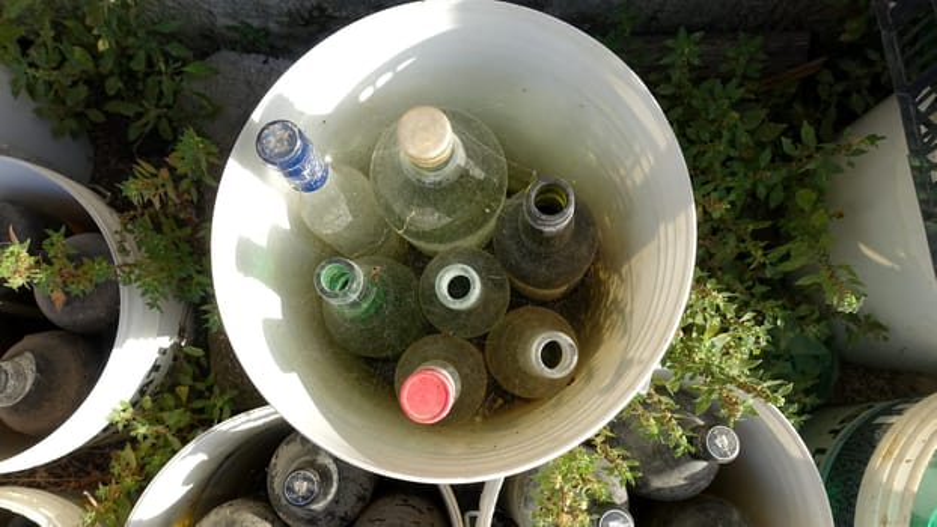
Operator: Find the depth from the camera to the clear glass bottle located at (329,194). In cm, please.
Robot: 65.0 centimeters.
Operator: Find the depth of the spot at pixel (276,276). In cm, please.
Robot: 64.7 centimeters.
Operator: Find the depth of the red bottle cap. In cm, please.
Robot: 54.0 centimeters.
